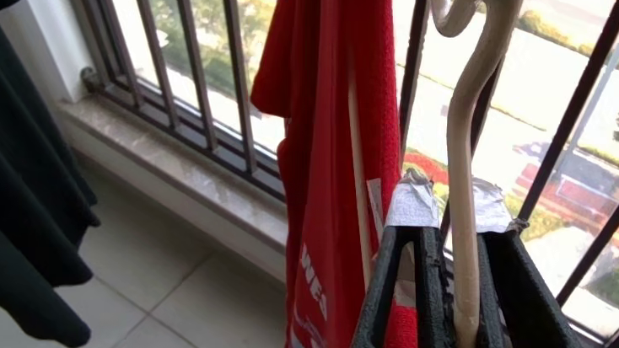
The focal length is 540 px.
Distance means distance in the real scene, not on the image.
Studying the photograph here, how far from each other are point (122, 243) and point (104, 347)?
0.261m

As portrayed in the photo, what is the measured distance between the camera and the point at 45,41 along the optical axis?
4.311 ft

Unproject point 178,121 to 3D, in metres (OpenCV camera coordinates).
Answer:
(-0.298, -0.117, 1.343)

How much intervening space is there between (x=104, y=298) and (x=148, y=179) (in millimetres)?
300

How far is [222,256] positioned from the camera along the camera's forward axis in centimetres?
136.7

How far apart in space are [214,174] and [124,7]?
15.79 inches

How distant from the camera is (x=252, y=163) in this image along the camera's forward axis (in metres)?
1.237

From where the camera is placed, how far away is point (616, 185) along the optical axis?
2.302 ft

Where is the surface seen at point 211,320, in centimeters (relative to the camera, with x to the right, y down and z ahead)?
(-22.2, 33.7, 127.7)

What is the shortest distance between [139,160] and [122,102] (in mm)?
158

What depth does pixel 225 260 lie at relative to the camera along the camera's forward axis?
135.7cm

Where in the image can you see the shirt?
(330, 120)

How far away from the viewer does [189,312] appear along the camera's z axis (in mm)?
1294

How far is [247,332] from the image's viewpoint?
4.100 ft

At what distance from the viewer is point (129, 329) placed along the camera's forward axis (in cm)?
128.4
